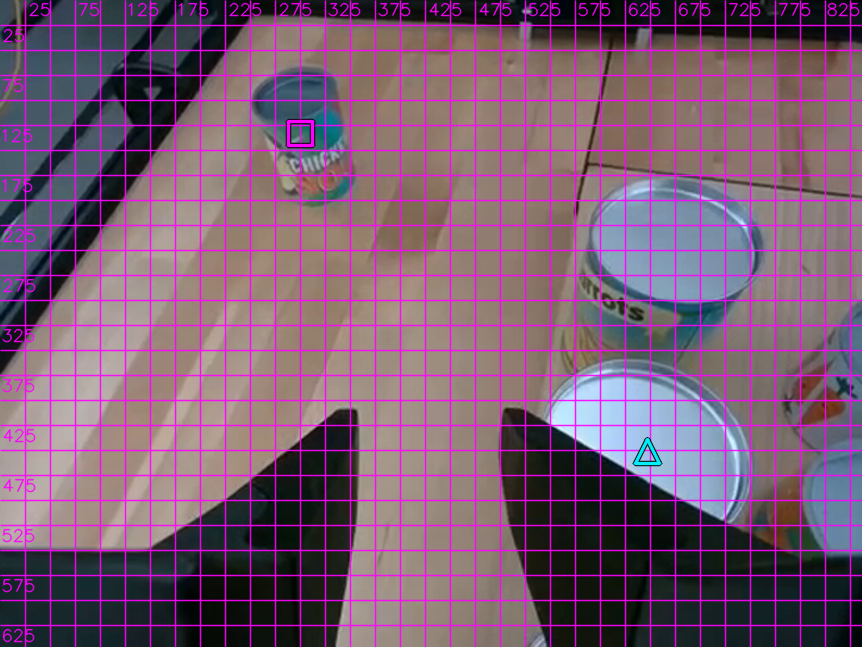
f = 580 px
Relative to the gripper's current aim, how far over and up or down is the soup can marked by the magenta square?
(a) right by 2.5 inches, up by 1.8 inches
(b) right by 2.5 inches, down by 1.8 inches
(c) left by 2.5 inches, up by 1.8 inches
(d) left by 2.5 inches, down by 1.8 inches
(c) left by 2.5 inches, up by 1.8 inches
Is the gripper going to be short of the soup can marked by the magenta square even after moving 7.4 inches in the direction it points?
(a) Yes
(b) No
(a) Yes
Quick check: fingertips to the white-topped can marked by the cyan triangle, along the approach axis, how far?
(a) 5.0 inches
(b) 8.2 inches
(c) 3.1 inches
(c) 3.1 inches
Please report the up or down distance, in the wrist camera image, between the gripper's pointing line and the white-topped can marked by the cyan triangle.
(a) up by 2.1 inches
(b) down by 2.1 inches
(b) down by 2.1 inches
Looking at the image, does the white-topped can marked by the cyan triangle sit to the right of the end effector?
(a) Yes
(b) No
(a) Yes
